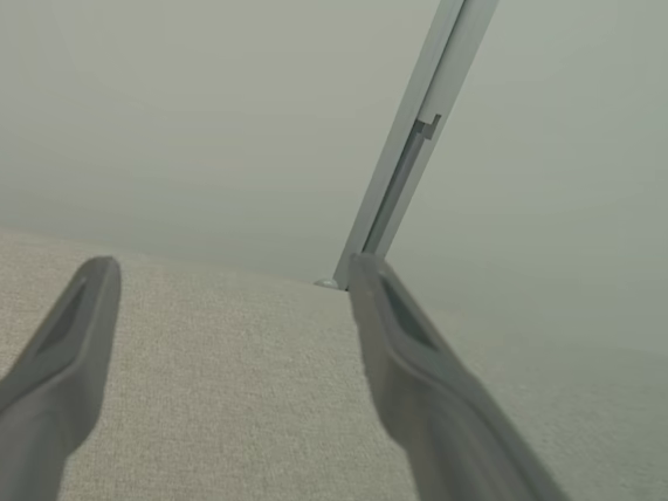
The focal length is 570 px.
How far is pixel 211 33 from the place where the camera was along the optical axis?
64.3cm

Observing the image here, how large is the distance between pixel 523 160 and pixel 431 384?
825mm

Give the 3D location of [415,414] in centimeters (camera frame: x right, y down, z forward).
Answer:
(1.0, 2.2, 7.8)

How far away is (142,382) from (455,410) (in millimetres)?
264

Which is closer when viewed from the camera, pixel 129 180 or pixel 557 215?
pixel 129 180

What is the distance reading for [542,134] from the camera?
0.84 m

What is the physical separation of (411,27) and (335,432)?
0.55 meters

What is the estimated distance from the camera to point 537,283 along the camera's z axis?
0.95m

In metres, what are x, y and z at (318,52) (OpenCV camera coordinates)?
(-0.019, -0.240, 0.694)

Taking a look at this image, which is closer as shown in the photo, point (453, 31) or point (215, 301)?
point (215, 301)

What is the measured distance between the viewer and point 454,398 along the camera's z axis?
7.7cm

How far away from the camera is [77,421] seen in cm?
7.6

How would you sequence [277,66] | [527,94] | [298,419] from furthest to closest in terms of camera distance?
[527,94] → [277,66] → [298,419]

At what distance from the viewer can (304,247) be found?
0.80 metres

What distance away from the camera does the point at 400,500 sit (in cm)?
29.6

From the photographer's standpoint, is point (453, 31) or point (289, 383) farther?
point (453, 31)

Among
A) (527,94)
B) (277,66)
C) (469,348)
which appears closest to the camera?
(469,348)

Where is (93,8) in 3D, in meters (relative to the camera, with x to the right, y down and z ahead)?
(-0.263, -0.267, 0.591)

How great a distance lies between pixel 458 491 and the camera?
6.8 centimetres

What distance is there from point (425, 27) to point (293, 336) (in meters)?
0.48

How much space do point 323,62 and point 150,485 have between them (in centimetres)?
56.7

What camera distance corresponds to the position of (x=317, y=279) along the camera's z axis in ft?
2.73

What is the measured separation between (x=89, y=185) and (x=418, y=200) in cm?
44.7
